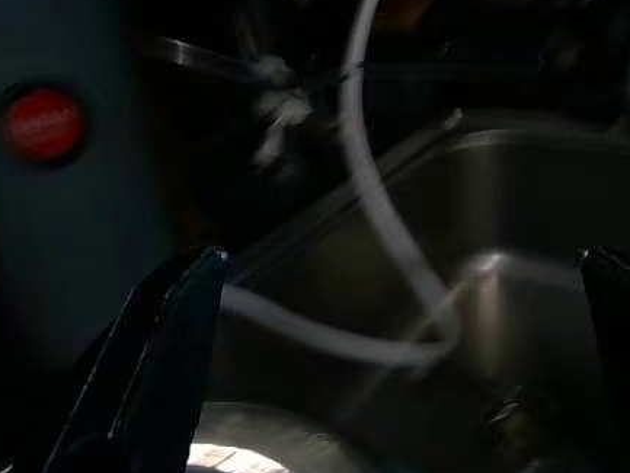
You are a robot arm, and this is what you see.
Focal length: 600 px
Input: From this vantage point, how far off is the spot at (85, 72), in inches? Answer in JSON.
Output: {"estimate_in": 12.7}
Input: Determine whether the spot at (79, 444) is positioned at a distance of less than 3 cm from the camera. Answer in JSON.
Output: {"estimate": false}
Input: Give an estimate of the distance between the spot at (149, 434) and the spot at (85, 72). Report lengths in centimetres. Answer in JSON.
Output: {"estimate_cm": 29.4}
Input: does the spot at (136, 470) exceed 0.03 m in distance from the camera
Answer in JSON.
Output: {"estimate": true}
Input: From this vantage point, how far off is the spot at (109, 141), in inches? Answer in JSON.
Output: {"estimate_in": 13.6}
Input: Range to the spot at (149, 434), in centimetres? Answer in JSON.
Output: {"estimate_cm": 7.4}
